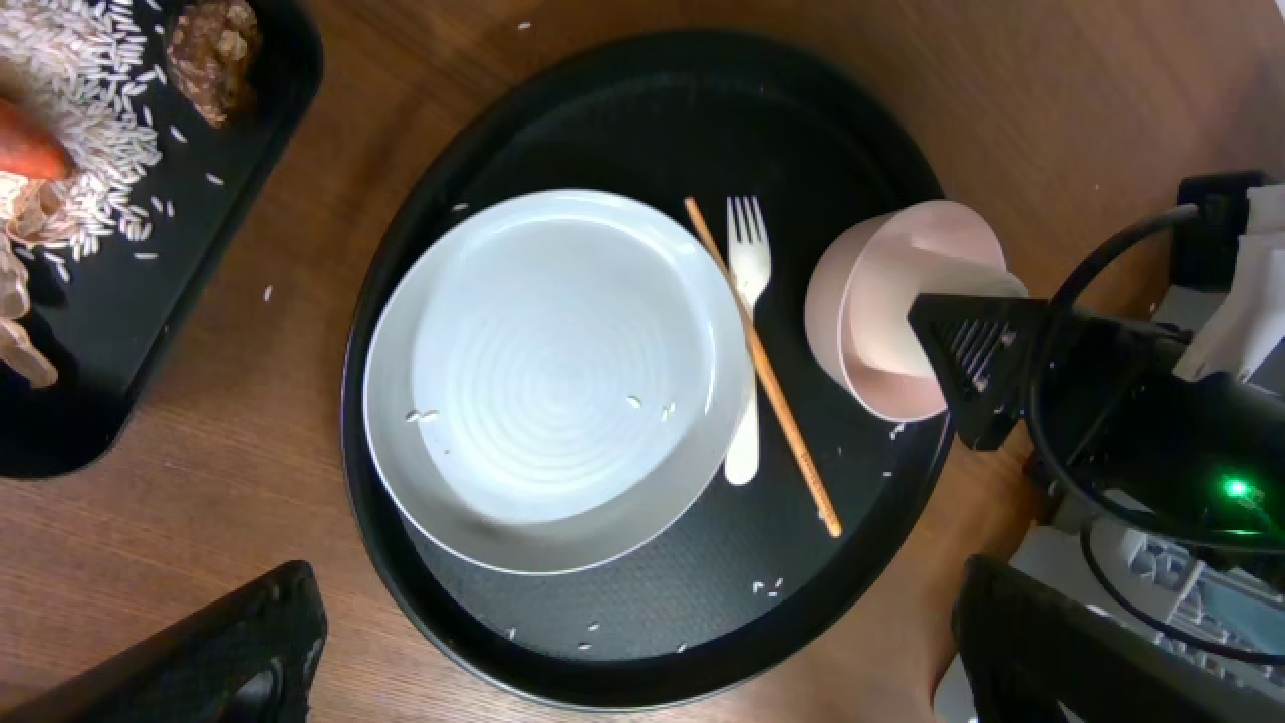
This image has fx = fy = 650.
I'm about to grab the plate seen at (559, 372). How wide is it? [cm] 18.7 centimeters.
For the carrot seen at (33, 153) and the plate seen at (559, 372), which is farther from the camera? The plate.
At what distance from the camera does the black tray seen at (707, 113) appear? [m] 0.324 meters.
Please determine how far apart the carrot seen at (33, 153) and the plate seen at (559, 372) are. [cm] 20.9 centimeters.
